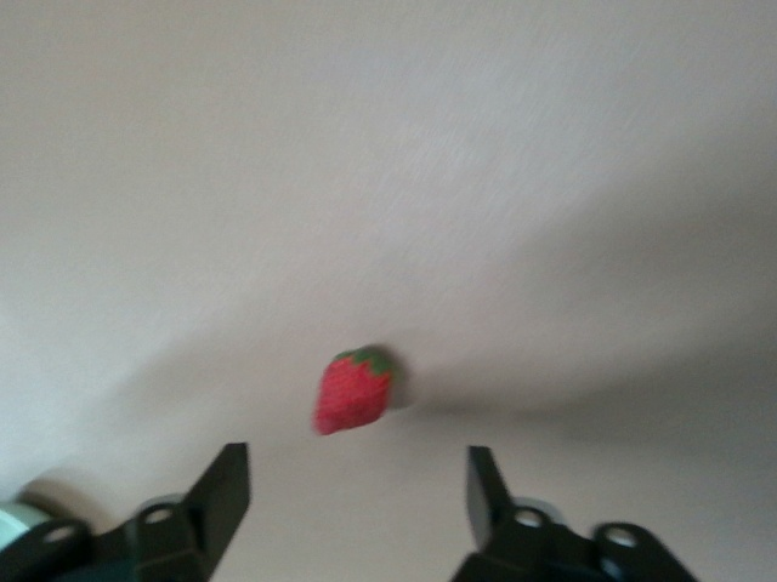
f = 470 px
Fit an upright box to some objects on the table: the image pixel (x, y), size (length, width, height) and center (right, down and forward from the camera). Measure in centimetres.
1. red strawberry: [355, 388]; [3.6, 2.9, 2.6]; [-1.3, 4.4, 20.8] cm

